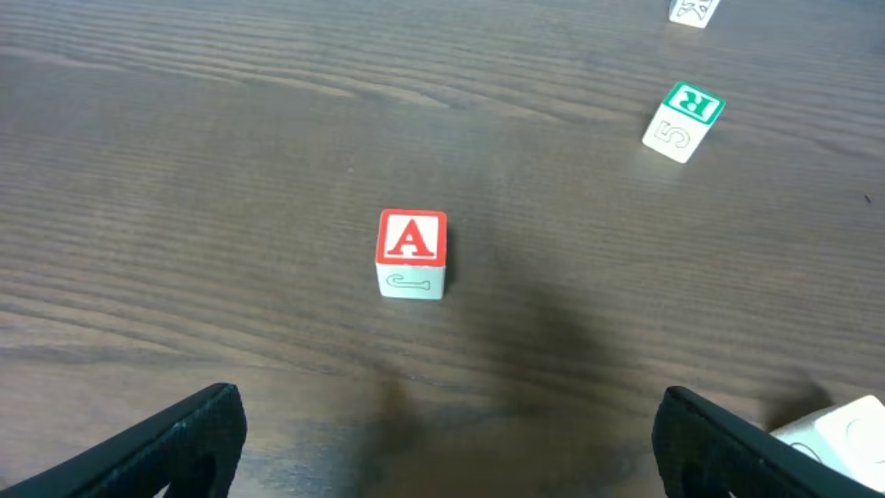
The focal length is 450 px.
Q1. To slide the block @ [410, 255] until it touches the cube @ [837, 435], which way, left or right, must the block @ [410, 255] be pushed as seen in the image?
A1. right

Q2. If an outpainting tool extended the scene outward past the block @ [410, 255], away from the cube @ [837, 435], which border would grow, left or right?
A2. left

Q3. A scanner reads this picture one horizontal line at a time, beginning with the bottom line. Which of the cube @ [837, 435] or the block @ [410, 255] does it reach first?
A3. the cube

